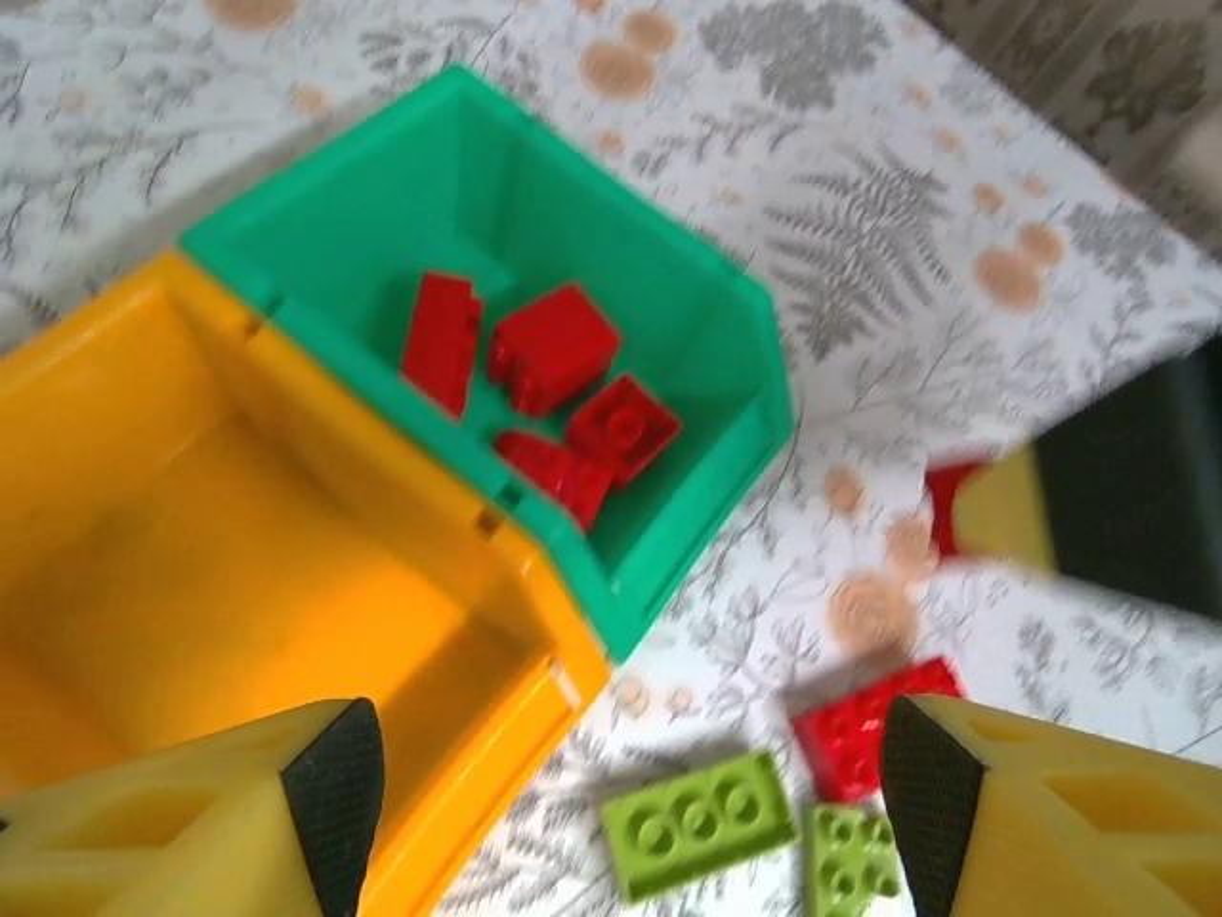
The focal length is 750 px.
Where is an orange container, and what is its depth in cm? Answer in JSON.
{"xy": [231, 553], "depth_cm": 25.5}
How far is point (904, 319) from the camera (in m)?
0.37
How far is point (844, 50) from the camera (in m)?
0.45
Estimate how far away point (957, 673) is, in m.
0.30
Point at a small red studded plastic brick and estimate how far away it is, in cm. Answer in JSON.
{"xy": [621, 428], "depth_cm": 28.5}
